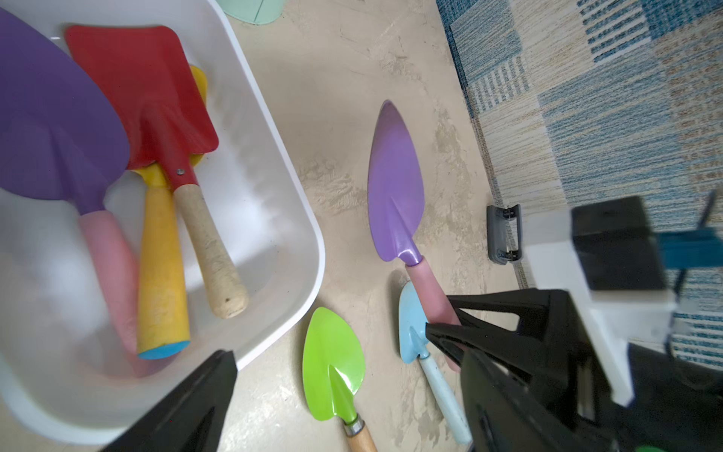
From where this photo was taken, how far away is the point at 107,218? The distance from the camera to the point at 107,218 is 16.3 centimetres.
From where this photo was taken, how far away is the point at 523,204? The distance from the camera to the point at 523,204 is 55.3 centimetres.
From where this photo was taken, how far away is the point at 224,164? The distance from the camera to the point at 224,164 is 22.1 centimetres.
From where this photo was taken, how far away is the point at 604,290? The distance from the camera to the point at 604,290 is 11.4 centimetres.
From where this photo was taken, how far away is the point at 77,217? The distance from the camera to the point at 77,217 is 16.2 centimetres.
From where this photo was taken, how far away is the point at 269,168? The distance from the camera to the point at 269,168 is 20.7 centimetres.
